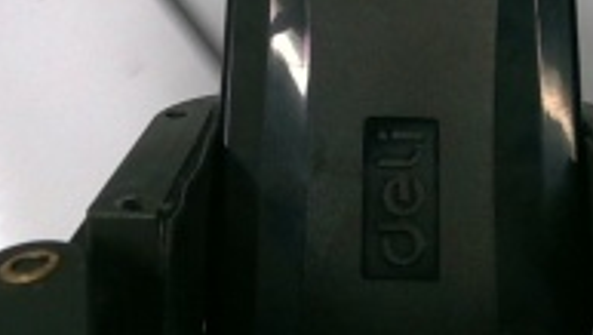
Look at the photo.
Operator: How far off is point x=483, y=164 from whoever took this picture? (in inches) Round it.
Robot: 3 inches
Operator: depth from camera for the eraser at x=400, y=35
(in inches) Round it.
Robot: 3 inches
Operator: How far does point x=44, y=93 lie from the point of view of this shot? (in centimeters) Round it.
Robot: 16 centimeters
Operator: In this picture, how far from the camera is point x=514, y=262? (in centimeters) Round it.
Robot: 8 centimeters
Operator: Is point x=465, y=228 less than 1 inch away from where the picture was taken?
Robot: no
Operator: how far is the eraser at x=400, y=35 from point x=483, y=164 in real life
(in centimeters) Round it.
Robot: 2 centimeters
